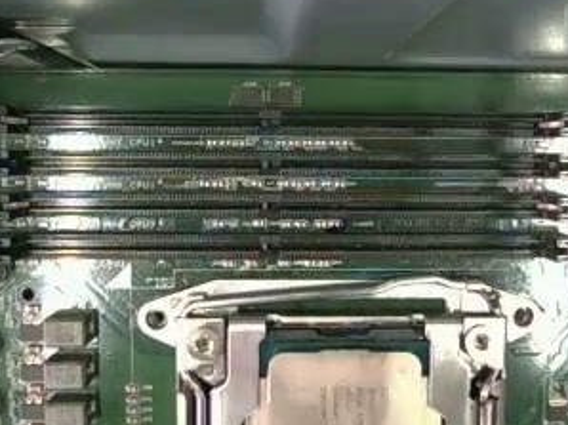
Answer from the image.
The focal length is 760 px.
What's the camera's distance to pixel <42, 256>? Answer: about 19.0 centimeters
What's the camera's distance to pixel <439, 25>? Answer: about 13.4 centimeters
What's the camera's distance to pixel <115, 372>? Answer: about 19.5 centimeters
